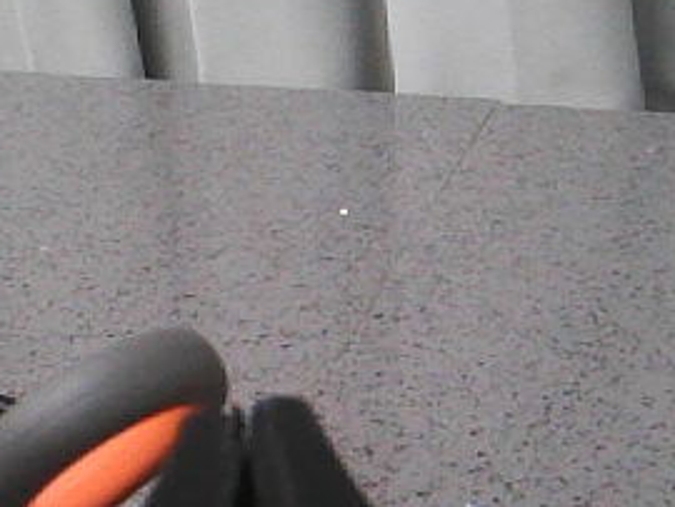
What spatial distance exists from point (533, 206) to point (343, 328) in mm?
123

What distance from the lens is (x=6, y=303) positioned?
493mm

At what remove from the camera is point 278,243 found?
0.523m

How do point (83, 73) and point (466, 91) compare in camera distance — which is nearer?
point (466, 91)

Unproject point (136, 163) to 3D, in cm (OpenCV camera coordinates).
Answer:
(-10.1, -4.5, 60.9)

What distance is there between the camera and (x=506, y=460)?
1.268ft

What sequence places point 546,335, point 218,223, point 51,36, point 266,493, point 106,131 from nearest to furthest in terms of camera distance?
point 266,493 < point 546,335 < point 218,223 < point 106,131 < point 51,36

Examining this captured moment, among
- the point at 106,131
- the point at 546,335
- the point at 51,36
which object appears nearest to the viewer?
the point at 546,335

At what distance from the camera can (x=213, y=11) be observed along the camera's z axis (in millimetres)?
687

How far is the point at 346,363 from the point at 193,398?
271 mm

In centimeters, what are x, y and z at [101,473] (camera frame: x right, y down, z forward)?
(-3.3, 3.0, 17.1)

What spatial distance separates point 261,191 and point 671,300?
0.196 metres

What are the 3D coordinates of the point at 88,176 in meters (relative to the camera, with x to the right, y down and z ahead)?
(-0.123, -0.038, 0.598)

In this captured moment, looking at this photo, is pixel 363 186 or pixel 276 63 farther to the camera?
pixel 276 63

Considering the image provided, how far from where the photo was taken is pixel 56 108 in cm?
68.3

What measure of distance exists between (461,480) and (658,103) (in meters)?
0.358

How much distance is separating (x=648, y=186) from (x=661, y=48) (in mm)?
143

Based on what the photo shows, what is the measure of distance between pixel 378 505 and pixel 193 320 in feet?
0.421

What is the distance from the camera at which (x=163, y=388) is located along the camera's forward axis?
0.547 feet

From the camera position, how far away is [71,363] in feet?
1.477

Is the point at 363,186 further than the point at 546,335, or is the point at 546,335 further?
the point at 363,186

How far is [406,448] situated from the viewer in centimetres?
39.4

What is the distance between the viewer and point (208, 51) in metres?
0.702
